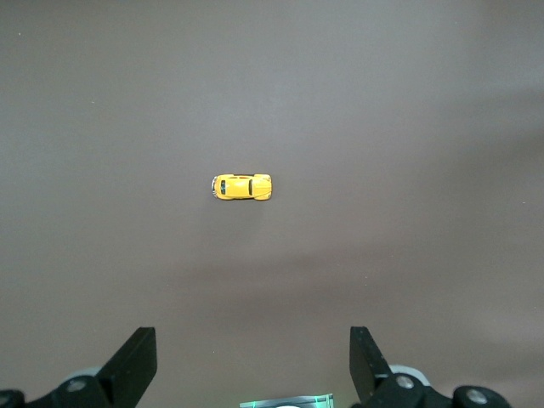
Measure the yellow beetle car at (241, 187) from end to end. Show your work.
Physical size ≈ 11.0 cm
Opposite edges: (212, 187), (271, 187)
Size in pixels = 271 - 212 = 59 px
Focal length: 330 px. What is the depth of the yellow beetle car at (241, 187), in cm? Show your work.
Depth = focal length · physical size / size in pixels = 330 · 11.0 / 59 = 61.5 cm
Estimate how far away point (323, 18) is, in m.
0.589
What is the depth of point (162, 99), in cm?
60.5
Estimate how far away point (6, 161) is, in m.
0.615
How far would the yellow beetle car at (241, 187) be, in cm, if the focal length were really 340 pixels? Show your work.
Depth = focal length · physical size / size in pixels = 340 · 11.0 / 59 = 63.4 cm
